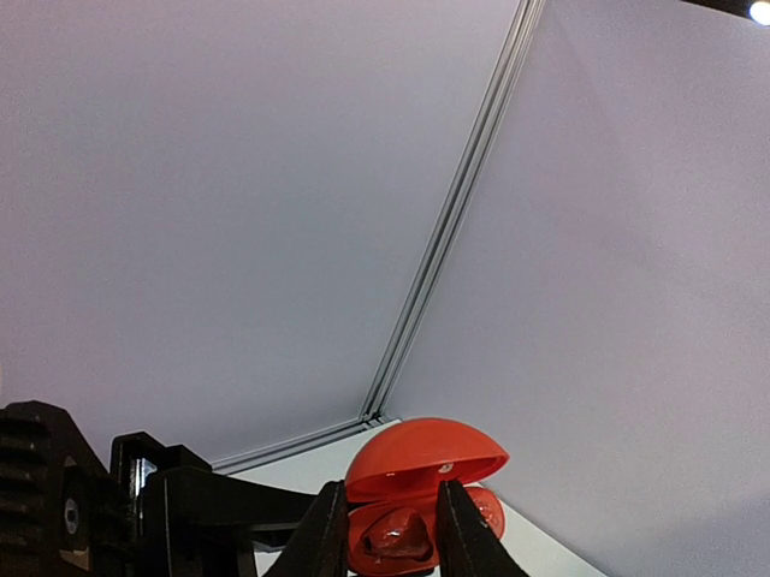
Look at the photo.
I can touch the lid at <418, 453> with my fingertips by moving 6 millimetres to the right, 11 millimetres up and 6 millimetres forward.
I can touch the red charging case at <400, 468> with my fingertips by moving 2 millimetres to the right, 10 millimetres up and 2 millimetres forward.
